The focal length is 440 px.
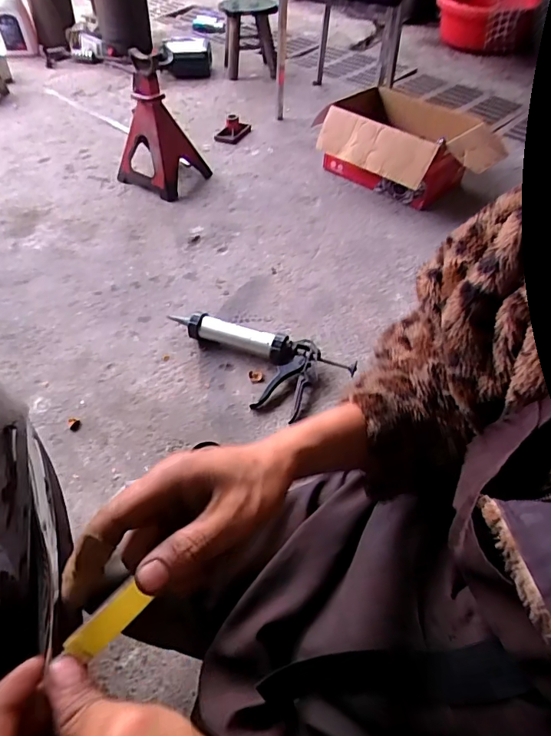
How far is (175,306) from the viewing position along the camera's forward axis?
3.857 ft

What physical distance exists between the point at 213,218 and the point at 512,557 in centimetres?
137.9

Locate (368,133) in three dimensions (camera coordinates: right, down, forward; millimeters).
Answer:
(291, -731, 1377)

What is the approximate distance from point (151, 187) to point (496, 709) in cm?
159.9

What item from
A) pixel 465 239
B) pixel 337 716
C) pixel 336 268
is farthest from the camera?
pixel 336 268

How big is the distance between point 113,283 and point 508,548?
4.039 feet

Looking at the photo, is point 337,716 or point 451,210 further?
point 451,210

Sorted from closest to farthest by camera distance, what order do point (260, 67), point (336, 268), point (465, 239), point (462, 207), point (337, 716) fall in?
point (465, 239), point (337, 716), point (336, 268), point (462, 207), point (260, 67)

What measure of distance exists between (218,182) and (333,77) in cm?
106.0

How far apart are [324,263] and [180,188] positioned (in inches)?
27.77

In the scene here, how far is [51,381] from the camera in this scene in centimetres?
101.9

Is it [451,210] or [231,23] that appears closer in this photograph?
[451,210]

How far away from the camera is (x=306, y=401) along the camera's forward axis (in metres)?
0.97

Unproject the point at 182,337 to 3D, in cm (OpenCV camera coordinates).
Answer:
(-23.3, -7.6, 110.5)

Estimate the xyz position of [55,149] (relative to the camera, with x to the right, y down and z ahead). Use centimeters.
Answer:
(-84.9, -84.3, 170.5)

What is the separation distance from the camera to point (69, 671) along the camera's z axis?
0.22 meters

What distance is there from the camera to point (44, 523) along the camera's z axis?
1.755 feet

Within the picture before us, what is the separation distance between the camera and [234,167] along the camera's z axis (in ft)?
5.37

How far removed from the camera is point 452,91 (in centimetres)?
205.4

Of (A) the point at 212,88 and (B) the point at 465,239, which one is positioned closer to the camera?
(B) the point at 465,239

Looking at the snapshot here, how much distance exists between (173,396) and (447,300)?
2.554ft

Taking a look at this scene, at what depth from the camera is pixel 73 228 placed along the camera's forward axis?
54.72 inches

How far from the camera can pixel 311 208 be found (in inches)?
57.71
